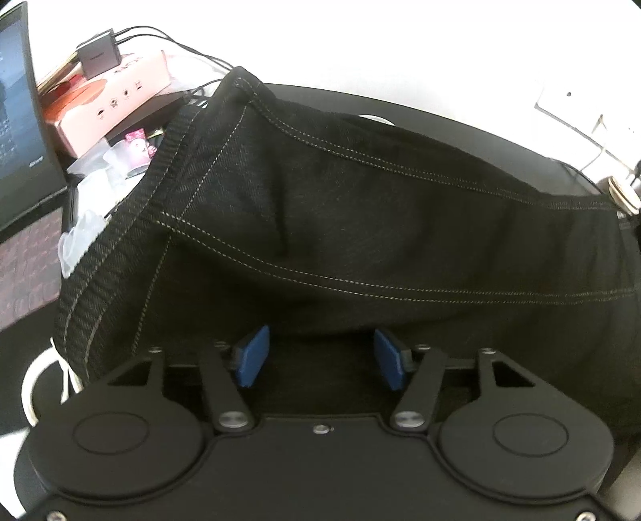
1. Which lies at the greater depth: the dark round table at 460,128 or the pink box at 108,108?
dark round table
2. What is the depth value of the spot at pixel 396,346 in cm? Roughly is fine. Number only.
11
3. Identify the one closer to the camera: the spot at pixel 398,75 or the spot at pixel 468,224.
spot at pixel 468,224
